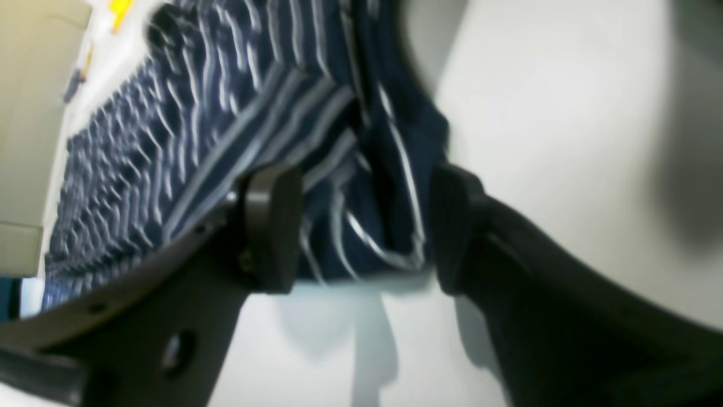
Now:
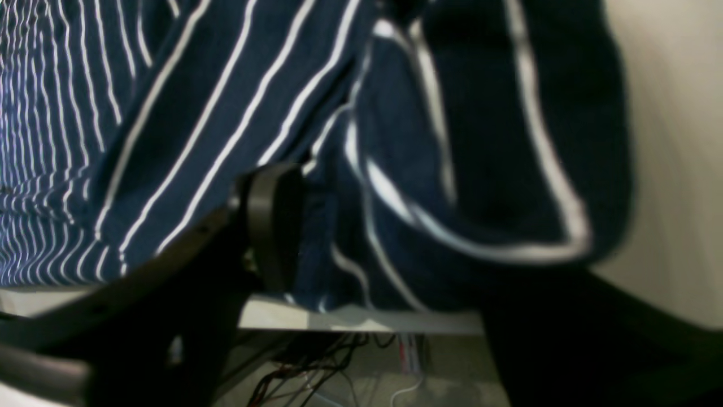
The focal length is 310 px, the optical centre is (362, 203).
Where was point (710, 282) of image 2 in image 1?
out of view
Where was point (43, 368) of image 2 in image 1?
on the gripper
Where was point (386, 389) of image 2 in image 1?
out of view
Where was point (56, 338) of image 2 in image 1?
on the gripper
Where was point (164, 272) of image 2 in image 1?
on the gripper
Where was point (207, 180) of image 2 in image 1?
out of view
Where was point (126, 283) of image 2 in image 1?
on the gripper
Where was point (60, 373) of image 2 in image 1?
on the gripper
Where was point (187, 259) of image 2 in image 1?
on the gripper
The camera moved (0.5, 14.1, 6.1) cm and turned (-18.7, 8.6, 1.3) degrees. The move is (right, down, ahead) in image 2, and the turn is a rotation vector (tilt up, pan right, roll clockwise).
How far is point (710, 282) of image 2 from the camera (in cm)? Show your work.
Same point in image 1: out of view, so can't triangulate
Estimated depth ≈ 9.3 cm
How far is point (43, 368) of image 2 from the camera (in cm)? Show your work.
Same point in image 1: it moves with the camera, so can't triangulate
Estimated depth ≈ 4.2 cm
